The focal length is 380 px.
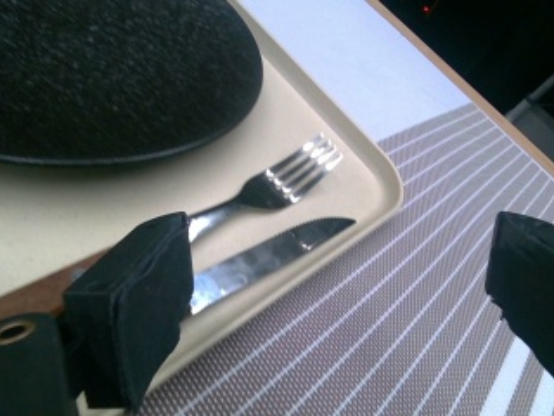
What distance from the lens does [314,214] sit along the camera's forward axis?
20.4 centimetres

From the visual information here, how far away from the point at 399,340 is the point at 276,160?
0.382ft

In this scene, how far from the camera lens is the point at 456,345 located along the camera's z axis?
19.3cm

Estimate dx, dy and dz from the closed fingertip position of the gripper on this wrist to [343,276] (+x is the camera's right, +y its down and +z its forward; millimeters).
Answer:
(17, 28, 79)

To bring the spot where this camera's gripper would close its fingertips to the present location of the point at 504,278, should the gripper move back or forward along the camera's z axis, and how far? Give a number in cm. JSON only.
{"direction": "back", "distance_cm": 3.0}

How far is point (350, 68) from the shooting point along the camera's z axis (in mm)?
328

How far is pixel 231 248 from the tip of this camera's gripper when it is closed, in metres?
0.07

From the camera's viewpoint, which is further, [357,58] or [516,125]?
[516,125]

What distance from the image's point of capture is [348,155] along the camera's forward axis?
0.805 ft

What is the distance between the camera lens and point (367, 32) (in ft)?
1.28

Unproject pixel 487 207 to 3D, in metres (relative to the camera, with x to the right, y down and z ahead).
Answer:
(0.166, -0.001, 0.284)

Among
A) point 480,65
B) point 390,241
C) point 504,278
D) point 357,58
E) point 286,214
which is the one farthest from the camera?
point 480,65

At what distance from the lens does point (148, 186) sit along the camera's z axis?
0.18 metres

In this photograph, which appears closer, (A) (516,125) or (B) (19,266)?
(B) (19,266)

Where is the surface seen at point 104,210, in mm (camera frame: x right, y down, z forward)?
(-71, 1, 162)

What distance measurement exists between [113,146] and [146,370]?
108mm

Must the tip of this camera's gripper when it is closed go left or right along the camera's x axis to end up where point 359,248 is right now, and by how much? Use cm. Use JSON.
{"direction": "right", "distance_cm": 2.8}

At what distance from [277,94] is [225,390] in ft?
0.61

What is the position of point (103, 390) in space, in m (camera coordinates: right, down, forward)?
(-0.029, 0.031, 0.066)

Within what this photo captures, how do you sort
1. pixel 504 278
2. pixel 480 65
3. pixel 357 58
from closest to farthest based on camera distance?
pixel 504 278 → pixel 357 58 → pixel 480 65

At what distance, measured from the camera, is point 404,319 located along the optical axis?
0.622 feet

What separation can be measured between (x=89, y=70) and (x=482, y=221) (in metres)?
0.27

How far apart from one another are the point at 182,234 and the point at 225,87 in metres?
0.14

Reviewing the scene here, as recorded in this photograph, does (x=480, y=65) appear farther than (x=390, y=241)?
Yes

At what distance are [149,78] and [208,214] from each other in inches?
3.23

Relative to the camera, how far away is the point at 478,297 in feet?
0.73

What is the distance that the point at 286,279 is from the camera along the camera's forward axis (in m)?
0.17
